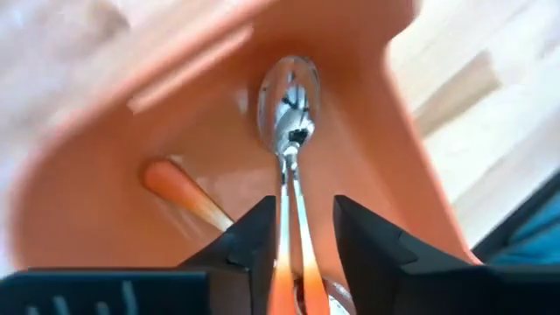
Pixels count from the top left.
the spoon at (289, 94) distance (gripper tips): 5.6 cm
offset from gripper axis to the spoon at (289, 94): left 0.7 cm / up 3.8 cm
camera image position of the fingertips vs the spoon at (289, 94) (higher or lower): lower
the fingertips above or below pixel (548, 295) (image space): above
